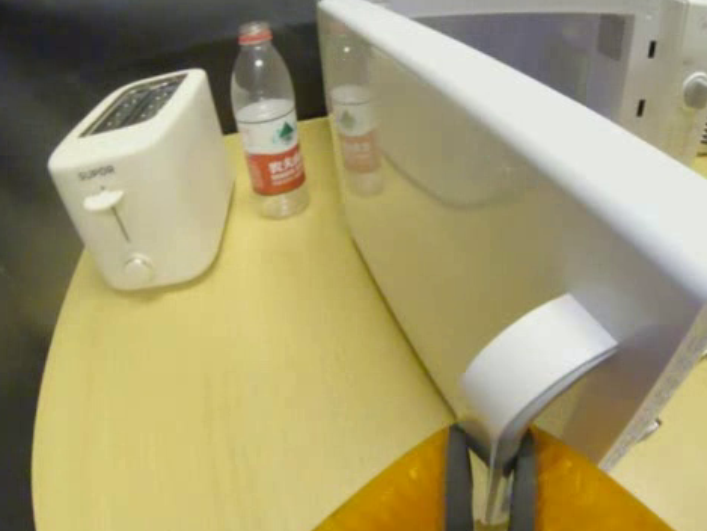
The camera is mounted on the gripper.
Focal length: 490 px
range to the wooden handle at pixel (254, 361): not in view
pixel of the wooden table: (234, 427)
